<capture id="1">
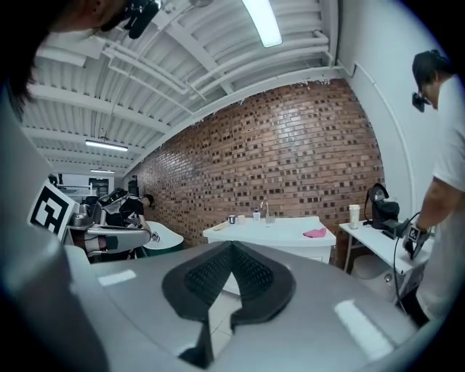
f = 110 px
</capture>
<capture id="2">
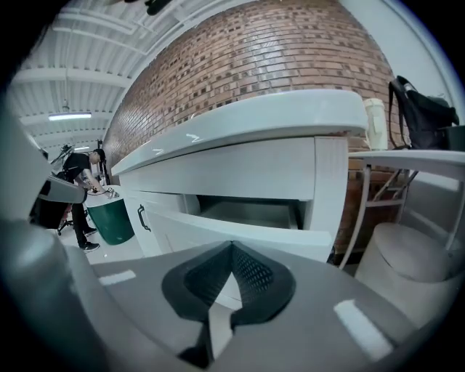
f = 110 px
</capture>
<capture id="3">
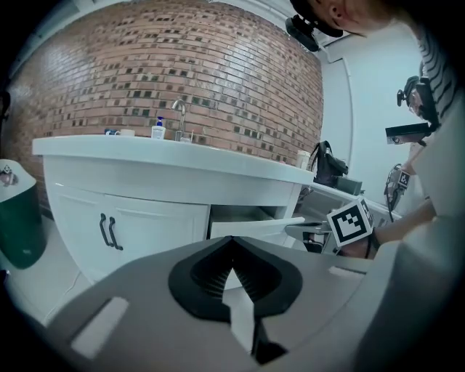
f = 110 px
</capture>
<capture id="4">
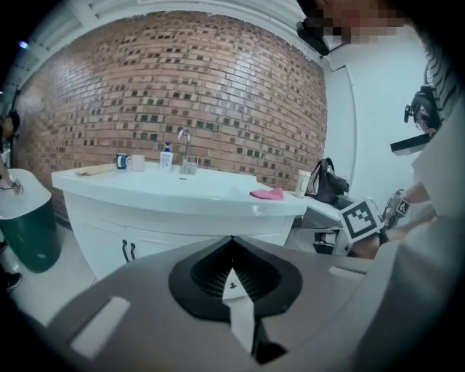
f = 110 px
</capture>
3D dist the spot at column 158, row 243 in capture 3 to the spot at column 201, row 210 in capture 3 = 0.2m
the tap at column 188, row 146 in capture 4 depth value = 0.6m
